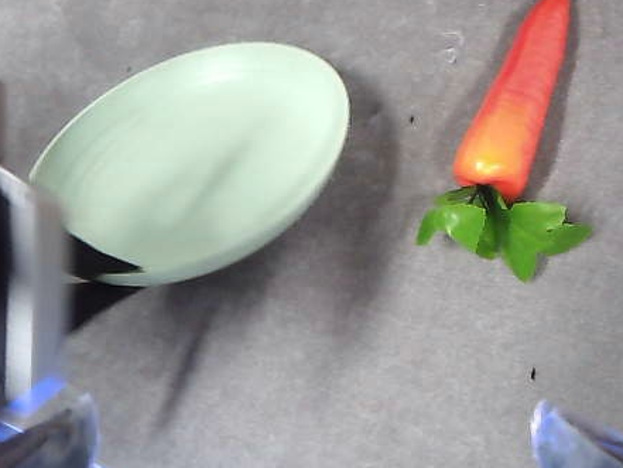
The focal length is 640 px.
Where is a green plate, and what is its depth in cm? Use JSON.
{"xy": [194, 163], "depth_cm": 39.5}
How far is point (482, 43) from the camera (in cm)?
38.0
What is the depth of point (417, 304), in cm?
34.4
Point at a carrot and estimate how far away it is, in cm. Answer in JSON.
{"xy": [496, 153], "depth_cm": 31.9}
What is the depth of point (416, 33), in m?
0.396
